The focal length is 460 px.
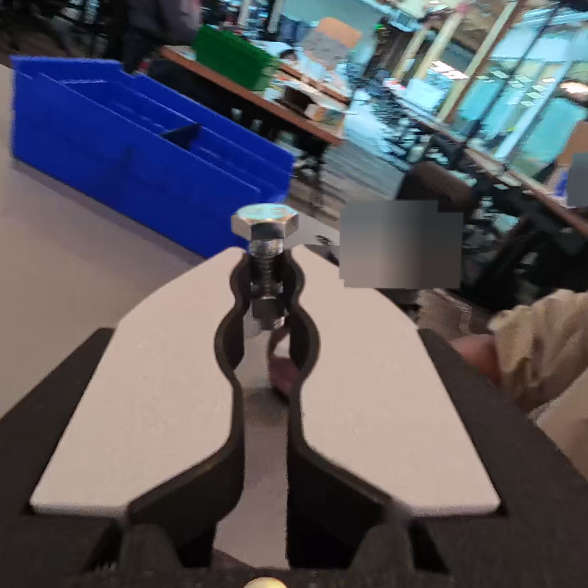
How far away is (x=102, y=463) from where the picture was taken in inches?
2.65

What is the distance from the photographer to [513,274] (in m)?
3.153

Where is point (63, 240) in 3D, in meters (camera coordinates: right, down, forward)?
(-0.213, -0.050, 0.415)

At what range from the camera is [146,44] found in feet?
6.669

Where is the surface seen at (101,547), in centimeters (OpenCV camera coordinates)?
(-2.5, 3.2, 5.8)

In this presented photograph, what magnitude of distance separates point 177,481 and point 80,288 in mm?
347

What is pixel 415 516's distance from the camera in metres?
0.063

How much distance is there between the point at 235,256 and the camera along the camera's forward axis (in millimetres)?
119

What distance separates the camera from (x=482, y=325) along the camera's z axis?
3.001 meters

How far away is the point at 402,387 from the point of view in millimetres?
83

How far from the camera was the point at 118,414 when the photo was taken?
75 millimetres

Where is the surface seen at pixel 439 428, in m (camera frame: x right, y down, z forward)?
(0.023, 0.021, 0.076)

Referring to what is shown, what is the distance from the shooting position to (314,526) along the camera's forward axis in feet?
0.920
